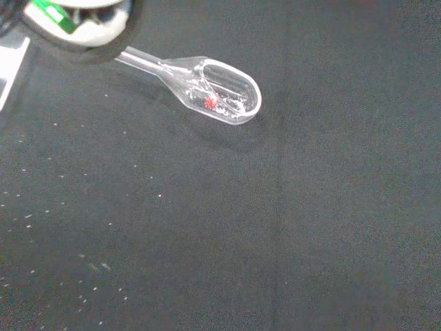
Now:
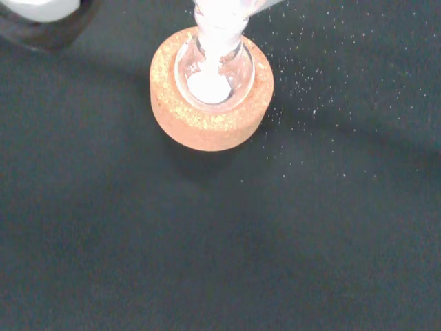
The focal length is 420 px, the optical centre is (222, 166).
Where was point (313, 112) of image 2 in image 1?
out of view
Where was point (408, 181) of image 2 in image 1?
out of view
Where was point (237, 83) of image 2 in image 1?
out of view
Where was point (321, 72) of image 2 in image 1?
out of view
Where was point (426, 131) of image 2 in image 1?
out of view
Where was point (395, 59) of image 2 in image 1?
[89, 245]
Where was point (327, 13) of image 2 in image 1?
out of view
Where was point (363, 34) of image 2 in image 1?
[48, 212]
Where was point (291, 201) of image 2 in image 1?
out of view
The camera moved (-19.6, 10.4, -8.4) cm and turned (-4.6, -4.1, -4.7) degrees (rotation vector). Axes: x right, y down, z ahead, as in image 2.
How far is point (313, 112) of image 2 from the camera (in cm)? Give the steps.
Same point in image 1: out of view, so can't triangulate
Estimated depth ~ 30.2 cm
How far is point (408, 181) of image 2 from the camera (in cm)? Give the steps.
Same point in image 1: out of view, so can't triangulate
Estimated depth ~ 29.3 cm
